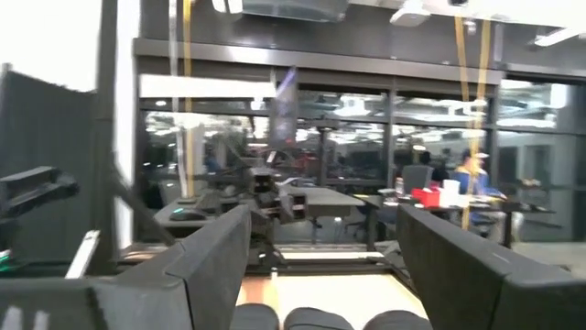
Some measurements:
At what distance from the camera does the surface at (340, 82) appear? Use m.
3.74

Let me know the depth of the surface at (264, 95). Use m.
3.57

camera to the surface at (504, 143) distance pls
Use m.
4.18

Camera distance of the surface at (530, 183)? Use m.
4.23

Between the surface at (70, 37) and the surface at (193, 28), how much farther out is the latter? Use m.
0.50

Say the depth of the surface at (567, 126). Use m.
4.25

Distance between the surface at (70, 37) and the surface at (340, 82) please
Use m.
2.92

